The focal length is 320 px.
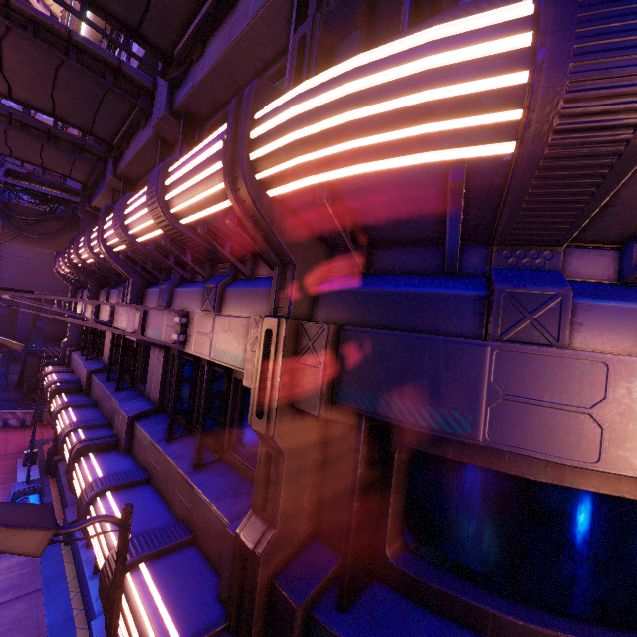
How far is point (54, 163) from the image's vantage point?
12.0m

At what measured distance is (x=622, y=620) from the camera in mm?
2338

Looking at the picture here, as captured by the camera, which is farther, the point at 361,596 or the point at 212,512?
the point at 212,512

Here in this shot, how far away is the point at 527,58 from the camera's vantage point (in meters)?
1.48

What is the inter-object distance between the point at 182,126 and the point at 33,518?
678 cm

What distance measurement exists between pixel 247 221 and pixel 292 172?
2.17 feet

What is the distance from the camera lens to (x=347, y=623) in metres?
2.50

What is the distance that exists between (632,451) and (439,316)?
1.27 metres

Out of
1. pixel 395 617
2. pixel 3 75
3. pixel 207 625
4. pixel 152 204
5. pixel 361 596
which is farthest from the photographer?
pixel 3 75

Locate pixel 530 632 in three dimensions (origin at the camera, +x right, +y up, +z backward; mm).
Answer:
(1516, -2251, -2283)

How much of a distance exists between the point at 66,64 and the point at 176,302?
617 cm

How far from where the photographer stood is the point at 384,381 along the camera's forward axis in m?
2.36

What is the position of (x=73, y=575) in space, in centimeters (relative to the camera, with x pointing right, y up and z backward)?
(-683, -716, -887)

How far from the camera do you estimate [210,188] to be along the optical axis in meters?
2.94

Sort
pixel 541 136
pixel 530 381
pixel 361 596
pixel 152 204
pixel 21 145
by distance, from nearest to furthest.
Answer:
pixel 541 136 → pixel 530 381 → pixel 361 596 → pixel 152 204 → pixel 21 145

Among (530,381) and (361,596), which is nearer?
(530,381)

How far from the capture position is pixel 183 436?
18.4 ft

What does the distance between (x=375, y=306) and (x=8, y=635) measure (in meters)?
11.3

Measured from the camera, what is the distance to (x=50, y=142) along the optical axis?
984 centimetres

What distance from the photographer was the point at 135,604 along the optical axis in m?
3.27

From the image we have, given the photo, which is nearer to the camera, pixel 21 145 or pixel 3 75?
pixel 3 75

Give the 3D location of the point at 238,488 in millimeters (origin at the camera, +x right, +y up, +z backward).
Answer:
(-1046, -2215, -4156)

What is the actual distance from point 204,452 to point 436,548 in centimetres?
364
